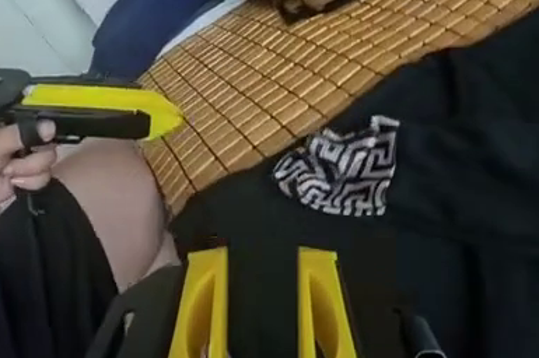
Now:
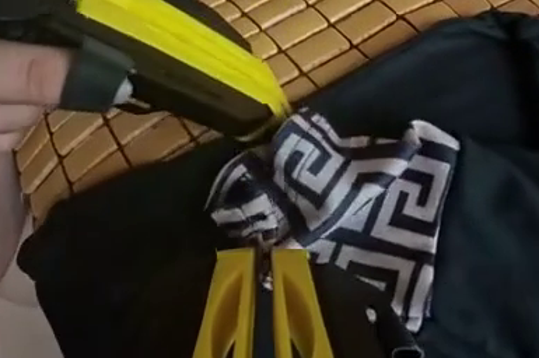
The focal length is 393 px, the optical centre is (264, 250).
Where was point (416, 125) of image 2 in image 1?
[374, 118]
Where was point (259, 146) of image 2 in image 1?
[299, 147]
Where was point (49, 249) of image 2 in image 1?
[185, 221]
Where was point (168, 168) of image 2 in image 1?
[250, 170]
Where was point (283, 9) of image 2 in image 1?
[311, 84]
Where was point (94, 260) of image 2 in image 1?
[211, 220]
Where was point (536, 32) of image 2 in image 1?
[461, 54]
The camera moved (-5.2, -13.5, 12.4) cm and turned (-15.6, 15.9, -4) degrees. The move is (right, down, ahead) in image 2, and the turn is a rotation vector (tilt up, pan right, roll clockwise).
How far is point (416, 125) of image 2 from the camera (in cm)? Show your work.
Match in image 1: (374, 118)
Lens distortion: too large to triangulate
Estimated depth ≈ 16.9 cm
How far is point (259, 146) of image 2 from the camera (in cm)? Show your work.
Match in image 1: (299, 147)
Lens distortion: small
Without the rotation = (299, 147) rotated by (15.6, -15.9, 4) degrees = (198, 17)
Parallax in y = 17 - 146 = -129 px
Pixels from centre = 17 - 250 = -233 px
Depth = (focal length * move down - pixels from centre * move ahead) / parallax = (393 * (-13.5) - (-233) * 12.4) / (-129) = (-5305.5 - (-2889.2)) / (-129) = -2416.3 / (-129) = 18.7 cm
